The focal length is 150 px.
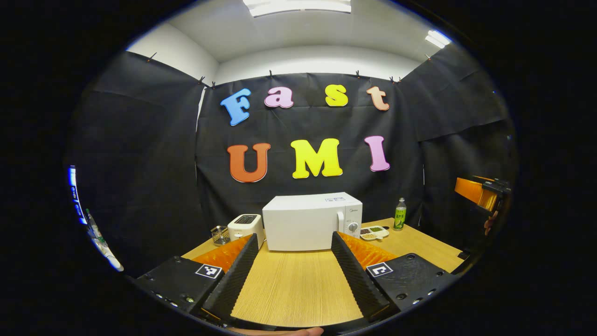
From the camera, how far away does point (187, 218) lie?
0.752 meters

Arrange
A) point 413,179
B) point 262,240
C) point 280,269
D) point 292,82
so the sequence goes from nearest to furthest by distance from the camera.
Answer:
point 280,269 < point 262,240 < point 413,179 < point 292,82

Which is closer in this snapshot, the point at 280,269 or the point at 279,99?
the point at 280,269

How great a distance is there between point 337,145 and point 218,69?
1603 millimetres

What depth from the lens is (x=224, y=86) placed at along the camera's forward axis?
970 mm

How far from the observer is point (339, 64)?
1046mm

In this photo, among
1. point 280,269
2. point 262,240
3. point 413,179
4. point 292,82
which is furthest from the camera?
point 292,82

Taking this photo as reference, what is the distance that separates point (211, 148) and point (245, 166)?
30.8 centimetres

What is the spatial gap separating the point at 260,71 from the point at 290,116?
714 mm

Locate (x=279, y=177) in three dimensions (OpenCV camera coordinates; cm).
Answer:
(-11.2, 5.4, 96.3)

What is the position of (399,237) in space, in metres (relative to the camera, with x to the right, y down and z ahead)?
(0.486, 0.360, 0.516)

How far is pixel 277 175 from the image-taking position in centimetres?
96.4

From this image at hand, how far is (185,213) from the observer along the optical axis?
748 mm

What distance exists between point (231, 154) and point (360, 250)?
3.330ft

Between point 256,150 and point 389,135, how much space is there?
959mm

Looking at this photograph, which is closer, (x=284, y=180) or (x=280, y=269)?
(x=280, y=269)

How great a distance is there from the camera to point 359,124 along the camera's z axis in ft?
3.132

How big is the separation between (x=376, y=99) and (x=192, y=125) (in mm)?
1439

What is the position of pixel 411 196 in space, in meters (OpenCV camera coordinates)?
(0.859, 0.220, 0.862)

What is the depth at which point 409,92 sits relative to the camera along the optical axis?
85.2cm

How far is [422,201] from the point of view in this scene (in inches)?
33.22

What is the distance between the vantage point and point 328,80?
99.0 cm
